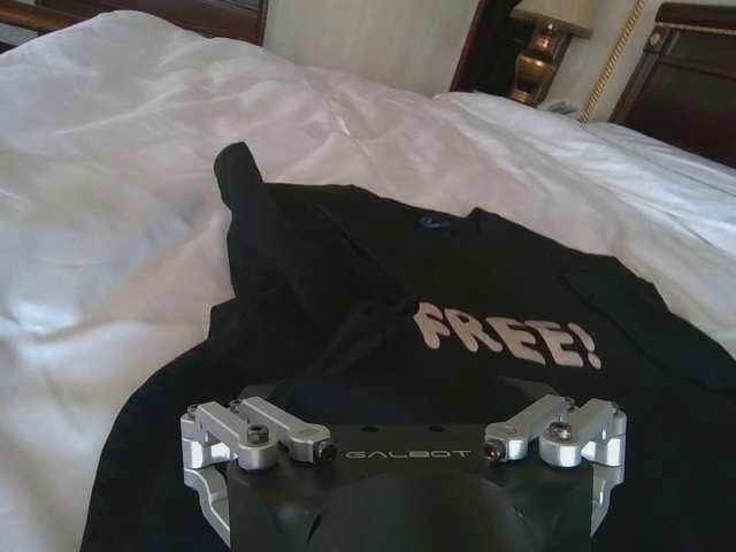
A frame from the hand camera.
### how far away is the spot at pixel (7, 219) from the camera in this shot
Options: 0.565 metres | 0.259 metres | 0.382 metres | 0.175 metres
0.259 metres

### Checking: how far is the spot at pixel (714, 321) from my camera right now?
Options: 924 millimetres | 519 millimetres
519 millimetres

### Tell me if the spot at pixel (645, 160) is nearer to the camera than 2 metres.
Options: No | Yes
Yes

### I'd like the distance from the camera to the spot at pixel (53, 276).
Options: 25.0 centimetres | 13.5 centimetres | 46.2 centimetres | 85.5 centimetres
25.0 centimetres

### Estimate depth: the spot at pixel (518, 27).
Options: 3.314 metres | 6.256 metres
3.314 metres

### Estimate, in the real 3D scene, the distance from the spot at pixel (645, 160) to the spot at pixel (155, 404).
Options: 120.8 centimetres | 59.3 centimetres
120.8 centimetres

